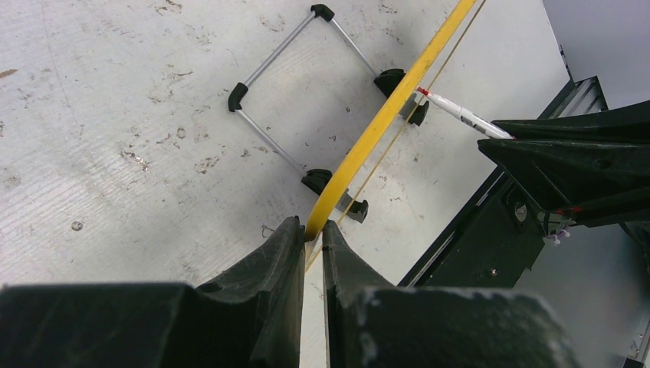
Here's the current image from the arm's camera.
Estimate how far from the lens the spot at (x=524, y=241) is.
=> Looks like 50.4 cm.
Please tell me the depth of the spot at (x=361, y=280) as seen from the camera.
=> I'd estimate 8.0 cm.
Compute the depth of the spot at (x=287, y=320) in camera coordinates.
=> Estimated at 9.1 cm.
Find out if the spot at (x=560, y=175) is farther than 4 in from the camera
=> yes
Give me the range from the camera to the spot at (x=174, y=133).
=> Around 26.7 cm.
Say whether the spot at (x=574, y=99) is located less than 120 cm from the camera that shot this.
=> yes
